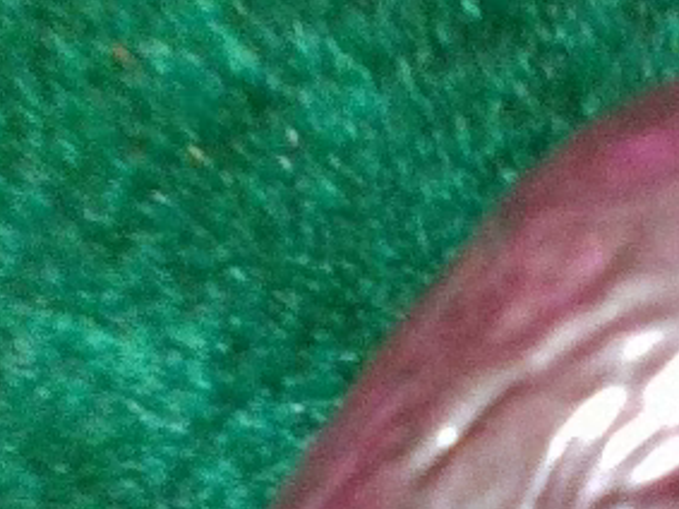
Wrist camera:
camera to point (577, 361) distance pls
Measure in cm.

9 centimeters

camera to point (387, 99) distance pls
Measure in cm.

13 centimeters

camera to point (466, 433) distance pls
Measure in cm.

9 centimeters

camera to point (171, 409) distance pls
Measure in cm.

13 centimeters

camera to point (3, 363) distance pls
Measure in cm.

13 centimeters

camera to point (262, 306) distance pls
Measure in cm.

13 centimeters

